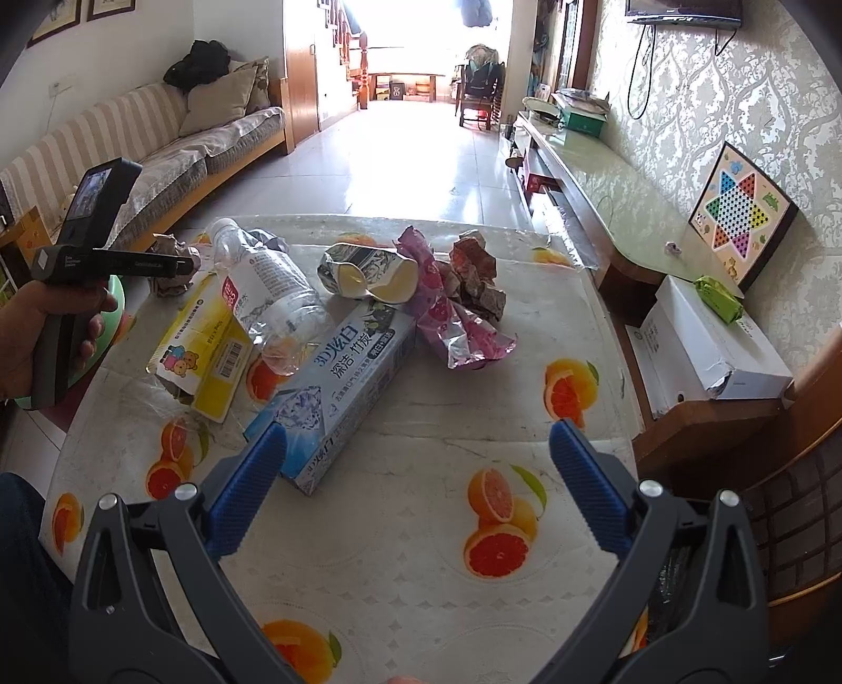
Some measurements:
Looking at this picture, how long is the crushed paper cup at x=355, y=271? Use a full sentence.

The true length of the crushed paper cup at x=355, y=271, not its pixel size, is 85 millimetres.

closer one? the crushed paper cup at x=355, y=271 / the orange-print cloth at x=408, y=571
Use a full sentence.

Comparing how far the crushed paper cup at x=355, y=271 and the orange-print cloth at x=408, y=571 are from the camera, the nearer is the orange-print cloth.

